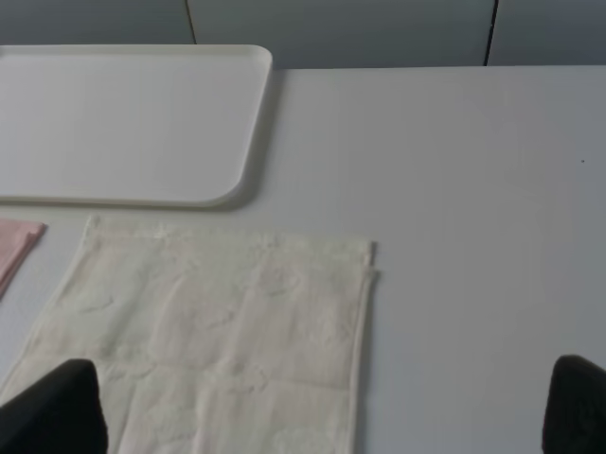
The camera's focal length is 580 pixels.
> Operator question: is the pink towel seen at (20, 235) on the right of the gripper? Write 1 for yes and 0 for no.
0
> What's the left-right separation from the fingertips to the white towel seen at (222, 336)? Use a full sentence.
The arm's lateral step to align the jaws with the white towel seen at (222, 336) is 5.5 centimetres left.
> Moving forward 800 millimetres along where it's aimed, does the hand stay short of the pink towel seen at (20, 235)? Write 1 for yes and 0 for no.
0
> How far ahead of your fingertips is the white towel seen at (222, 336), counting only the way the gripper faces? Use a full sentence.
Along the gripper's pointing direction, the white towel seen at (222, 336) lies ahead of the fingertips by 25.8 centimetres.
